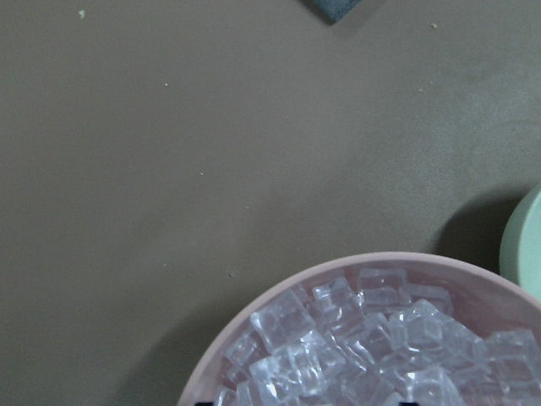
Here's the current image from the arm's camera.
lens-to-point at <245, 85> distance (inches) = 11.0
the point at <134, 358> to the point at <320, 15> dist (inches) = 10.7
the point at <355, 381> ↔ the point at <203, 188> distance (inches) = 6.1
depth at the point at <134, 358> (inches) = 10.2
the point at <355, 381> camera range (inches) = 7.4
